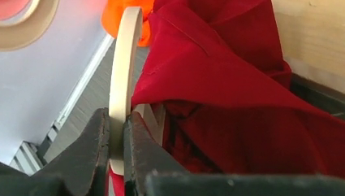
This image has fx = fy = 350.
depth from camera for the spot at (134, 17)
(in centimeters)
14cm
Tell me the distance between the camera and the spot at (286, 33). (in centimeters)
50cm
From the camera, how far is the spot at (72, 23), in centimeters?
74cm
